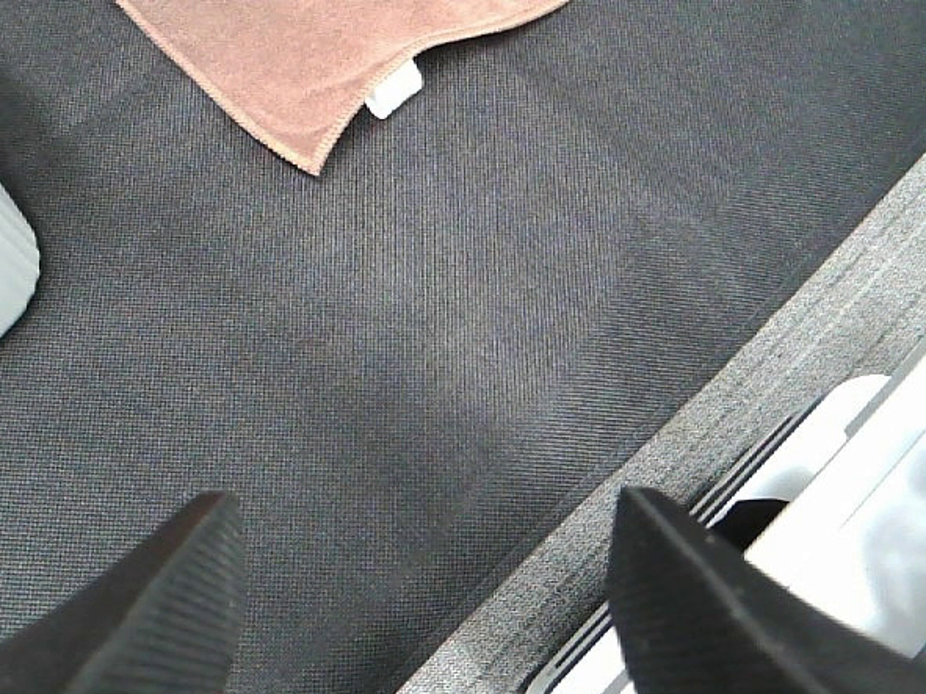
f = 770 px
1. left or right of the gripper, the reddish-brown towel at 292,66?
The answer is left.
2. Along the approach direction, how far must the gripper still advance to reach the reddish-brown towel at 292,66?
Something like 310 mm.
